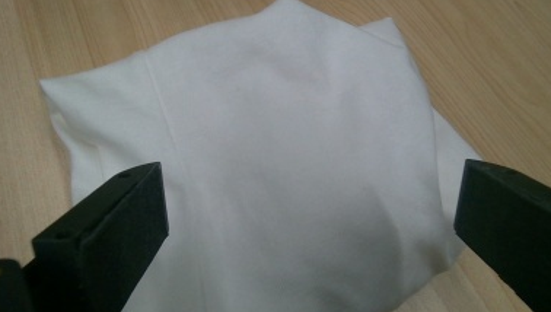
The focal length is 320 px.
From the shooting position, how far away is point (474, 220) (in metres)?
0.083

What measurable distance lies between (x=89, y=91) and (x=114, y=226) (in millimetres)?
90

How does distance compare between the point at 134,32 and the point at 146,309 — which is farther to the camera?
the point at 134,32

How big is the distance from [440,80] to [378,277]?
149 millimetres

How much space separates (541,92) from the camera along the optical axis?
21.4 cm

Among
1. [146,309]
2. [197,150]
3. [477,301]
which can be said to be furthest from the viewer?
[477,301]

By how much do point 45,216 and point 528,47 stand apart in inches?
12.62

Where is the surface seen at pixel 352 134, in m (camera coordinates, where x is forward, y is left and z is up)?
(0.126, -0.031, 0.008)

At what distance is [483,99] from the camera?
0.662 feet

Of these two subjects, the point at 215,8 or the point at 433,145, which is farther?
the point at 215,8

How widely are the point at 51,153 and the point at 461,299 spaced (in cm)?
20.3

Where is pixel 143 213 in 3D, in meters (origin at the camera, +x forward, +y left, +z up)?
(0.077, 0.032, -0.014)

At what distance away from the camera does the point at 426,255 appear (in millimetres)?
118

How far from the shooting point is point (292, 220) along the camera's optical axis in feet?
0.367

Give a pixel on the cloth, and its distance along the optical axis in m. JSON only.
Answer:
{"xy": [264, 156], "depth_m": 0.122}

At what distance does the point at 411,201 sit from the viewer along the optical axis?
0.384 ft

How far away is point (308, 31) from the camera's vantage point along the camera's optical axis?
0.145 m

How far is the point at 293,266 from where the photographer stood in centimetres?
10.6
